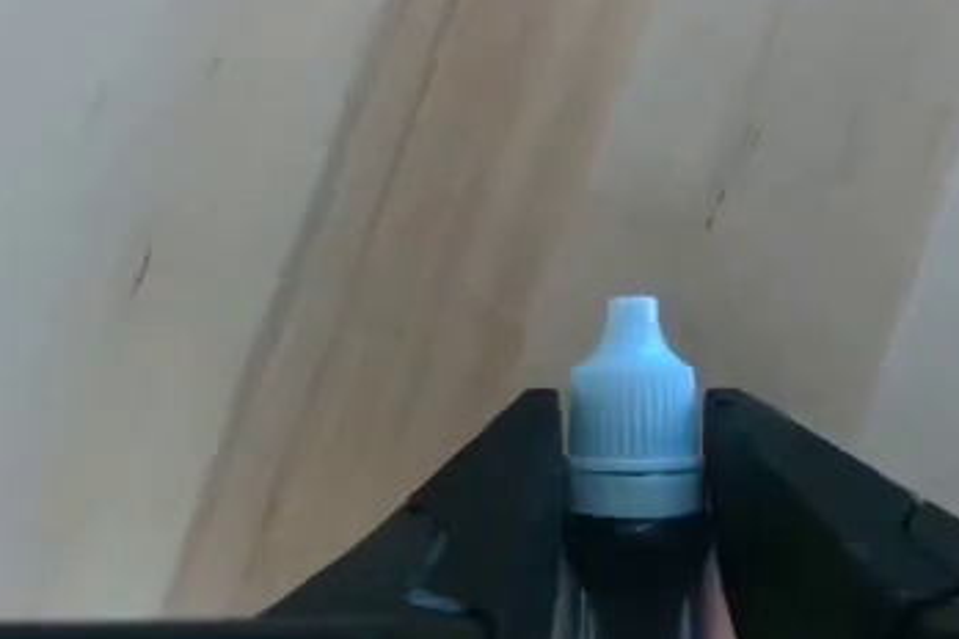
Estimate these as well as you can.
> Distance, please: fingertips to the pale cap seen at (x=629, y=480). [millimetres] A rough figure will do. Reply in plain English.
Around 18 mm to the pale cap seen at (x=629, y=480).
